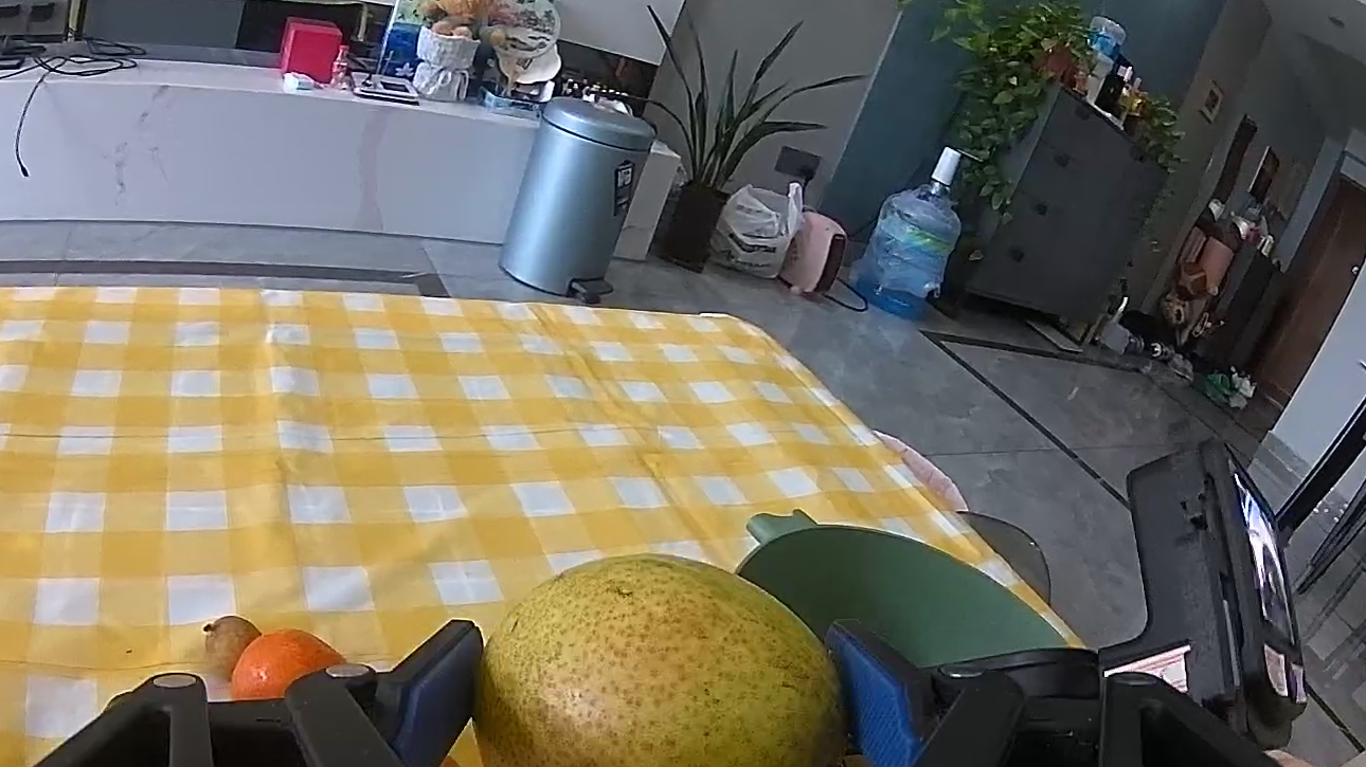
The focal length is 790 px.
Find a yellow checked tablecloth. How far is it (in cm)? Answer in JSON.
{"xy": [235, 428], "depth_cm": 38.1}
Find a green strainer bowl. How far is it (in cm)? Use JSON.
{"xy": [923, 603], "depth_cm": 36.7}
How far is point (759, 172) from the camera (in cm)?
236.5
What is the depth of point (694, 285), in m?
2.065
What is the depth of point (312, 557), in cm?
33.3
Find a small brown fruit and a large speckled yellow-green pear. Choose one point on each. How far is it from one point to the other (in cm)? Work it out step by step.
Small brown fruit: pixel (230, 640), depth ≈ 25.7 cm
Large speckled yellow-green pear: pixel (659, 704), depth ≈ 10.8 cm
Gap in the image plane ≈ 16.4 cm
Depth gap = 25.7 − 10.8 = 14.9 cm
Straight-line distance = √(gap in the image plane² + depth gap²) = √(16.4² + 14.9²) = 22.2 cm
